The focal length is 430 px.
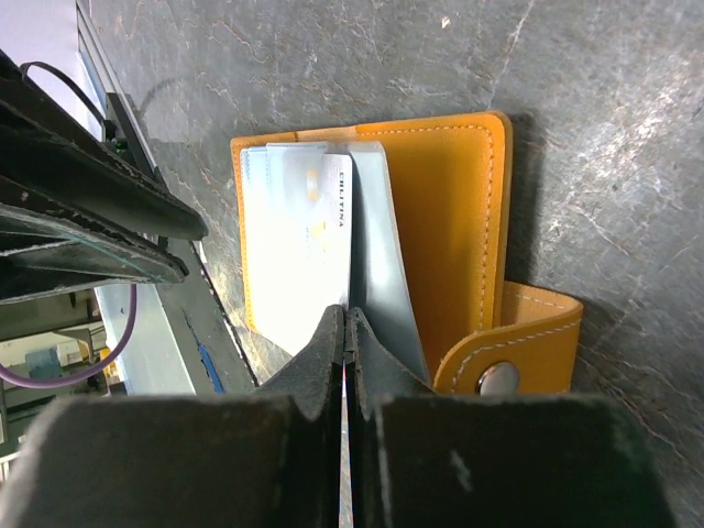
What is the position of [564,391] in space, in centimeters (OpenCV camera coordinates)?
(4.9, 2.9, 9.9)

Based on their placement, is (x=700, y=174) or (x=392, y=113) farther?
(x=392, y=113)

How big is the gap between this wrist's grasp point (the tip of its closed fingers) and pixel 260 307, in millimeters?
81

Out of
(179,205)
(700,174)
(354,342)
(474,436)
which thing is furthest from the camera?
(179,205)

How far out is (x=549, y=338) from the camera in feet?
0.30

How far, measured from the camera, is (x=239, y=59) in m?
0.22

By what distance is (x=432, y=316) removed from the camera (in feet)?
0.42

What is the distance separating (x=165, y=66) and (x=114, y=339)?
58.4 centimetres

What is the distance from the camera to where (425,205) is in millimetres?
124

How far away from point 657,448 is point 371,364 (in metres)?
0.06

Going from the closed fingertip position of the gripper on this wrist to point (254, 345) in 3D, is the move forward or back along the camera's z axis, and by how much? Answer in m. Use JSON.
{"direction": "forward", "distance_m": 0.110}

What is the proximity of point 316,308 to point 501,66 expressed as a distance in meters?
0.10

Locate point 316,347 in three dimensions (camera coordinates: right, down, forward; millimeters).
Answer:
(-8, 20, 106)

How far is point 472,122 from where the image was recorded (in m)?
0.10

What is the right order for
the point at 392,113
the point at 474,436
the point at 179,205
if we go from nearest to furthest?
the point at 474,436 → the point at 392,113 → the point at 179,205

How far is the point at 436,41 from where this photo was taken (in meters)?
0.12

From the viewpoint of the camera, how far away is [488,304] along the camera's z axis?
111mm

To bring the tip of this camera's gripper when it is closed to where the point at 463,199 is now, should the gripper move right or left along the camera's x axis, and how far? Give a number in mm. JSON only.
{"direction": "right", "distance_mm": 32}

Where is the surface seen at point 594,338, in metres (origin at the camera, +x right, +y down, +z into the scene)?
(0.056, 0.017, 0.098)

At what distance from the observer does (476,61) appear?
0.11 meters

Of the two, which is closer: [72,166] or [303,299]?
[72,166]

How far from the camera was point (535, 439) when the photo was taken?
0.105 ft

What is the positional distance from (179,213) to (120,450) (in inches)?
5.50

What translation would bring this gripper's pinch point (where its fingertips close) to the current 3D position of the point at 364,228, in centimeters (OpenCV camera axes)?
(0.7, -2.9, -1.7)

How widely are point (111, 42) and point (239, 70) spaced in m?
0.32

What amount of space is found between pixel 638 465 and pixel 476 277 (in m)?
0.08

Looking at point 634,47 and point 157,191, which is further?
point 157,191
